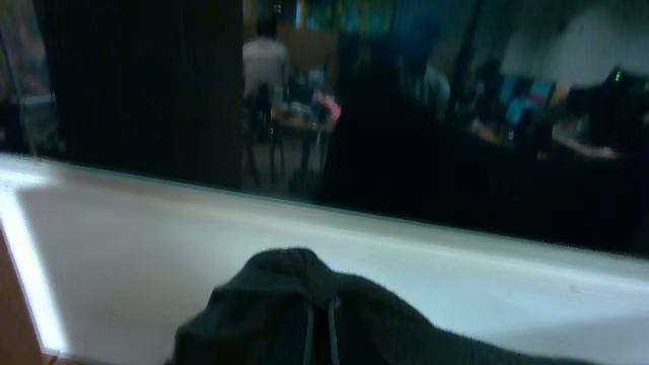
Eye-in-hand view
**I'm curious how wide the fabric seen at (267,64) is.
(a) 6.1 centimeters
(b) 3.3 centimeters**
a

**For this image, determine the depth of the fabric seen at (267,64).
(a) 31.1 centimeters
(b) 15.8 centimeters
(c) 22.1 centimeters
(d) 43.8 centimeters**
d

